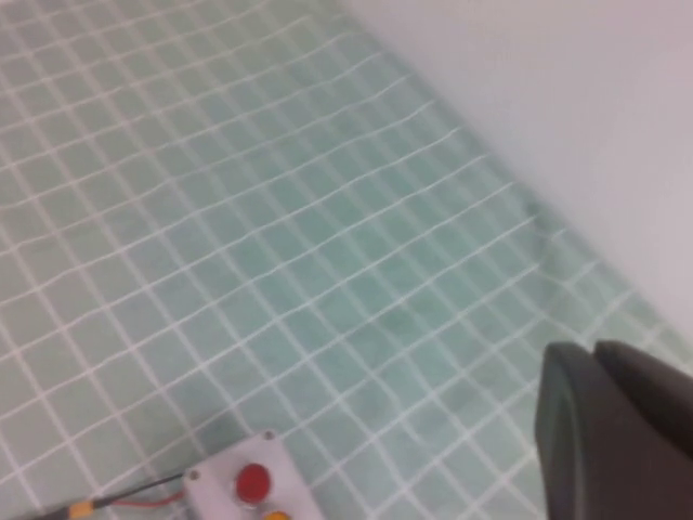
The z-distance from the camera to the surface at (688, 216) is 62.7 cm.
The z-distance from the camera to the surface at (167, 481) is 51.7 cm.
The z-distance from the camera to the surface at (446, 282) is 67.9 cm.
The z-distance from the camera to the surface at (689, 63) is 55.7 cm.
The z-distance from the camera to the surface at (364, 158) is 75.7 cm.
